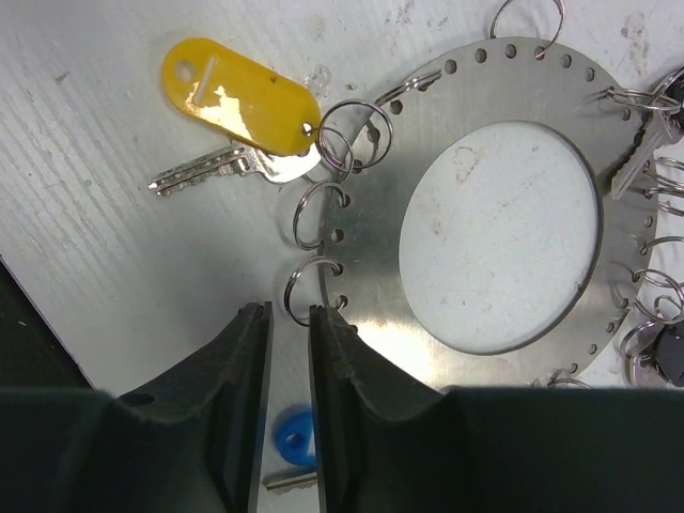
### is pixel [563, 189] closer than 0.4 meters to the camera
Yes

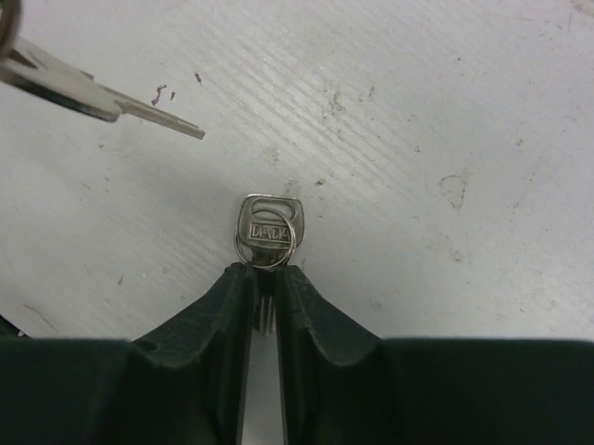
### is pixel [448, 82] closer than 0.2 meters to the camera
Yes

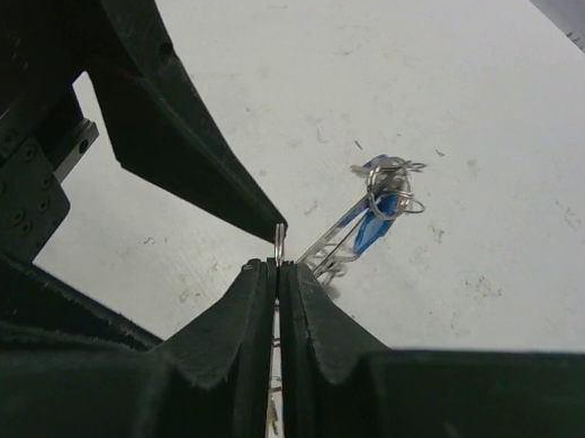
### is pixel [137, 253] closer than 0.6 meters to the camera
Yes

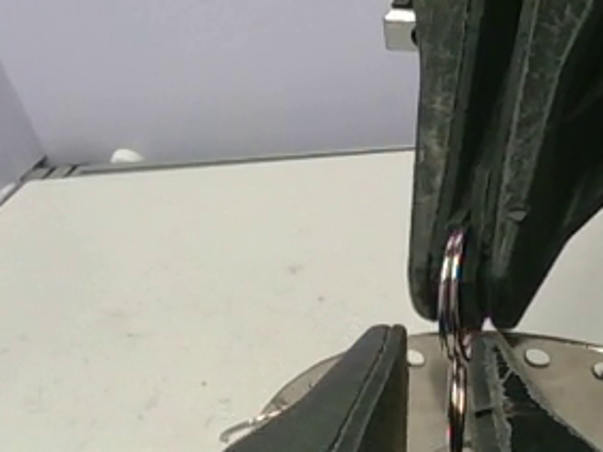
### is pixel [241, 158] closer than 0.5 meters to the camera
No

